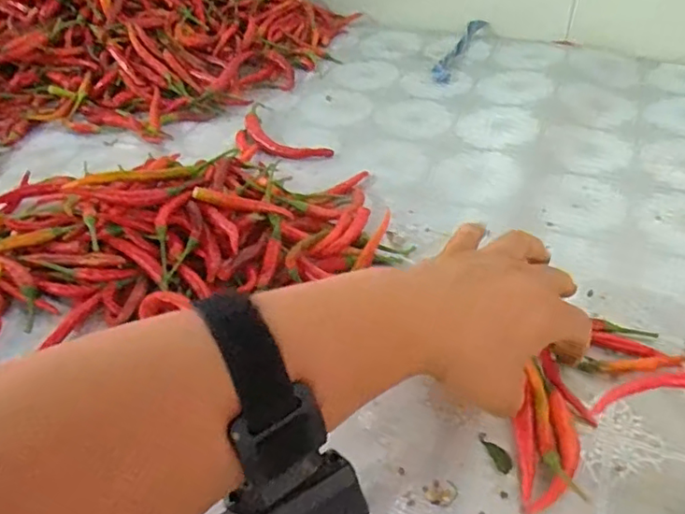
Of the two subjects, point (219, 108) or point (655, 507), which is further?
point (219, 108)

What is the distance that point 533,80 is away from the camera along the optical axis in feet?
2.004

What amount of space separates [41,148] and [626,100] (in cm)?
58.1

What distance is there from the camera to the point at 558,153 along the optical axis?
1.696ft

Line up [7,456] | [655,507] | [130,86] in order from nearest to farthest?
[7,456] → [655,507] → [130,86]

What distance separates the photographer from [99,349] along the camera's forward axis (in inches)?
8.48

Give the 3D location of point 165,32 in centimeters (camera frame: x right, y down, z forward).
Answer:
(-19.3, -24.5, 63.5)

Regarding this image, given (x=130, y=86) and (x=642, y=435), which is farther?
(x=130, y=86)

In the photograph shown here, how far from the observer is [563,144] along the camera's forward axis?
1.728ft

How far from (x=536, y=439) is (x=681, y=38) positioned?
2.186ft

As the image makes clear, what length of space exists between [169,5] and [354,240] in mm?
432

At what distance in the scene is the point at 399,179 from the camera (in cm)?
50.0

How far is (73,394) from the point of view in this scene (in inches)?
8.14

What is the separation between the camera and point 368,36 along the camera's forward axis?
741 mm

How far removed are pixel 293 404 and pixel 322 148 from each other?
363 mm

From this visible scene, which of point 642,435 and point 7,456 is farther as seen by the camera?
point 642,435

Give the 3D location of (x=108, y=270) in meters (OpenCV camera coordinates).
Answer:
(-0.164, 0.009, 0.408)

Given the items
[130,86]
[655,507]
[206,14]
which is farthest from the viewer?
[206,14]

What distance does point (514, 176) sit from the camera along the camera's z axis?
0.496 meters

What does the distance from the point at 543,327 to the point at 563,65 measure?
1.462 feet

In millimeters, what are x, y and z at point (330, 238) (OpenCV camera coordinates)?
(-9, -13, 417)

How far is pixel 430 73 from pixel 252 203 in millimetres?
327

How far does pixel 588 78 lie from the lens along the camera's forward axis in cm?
60.7
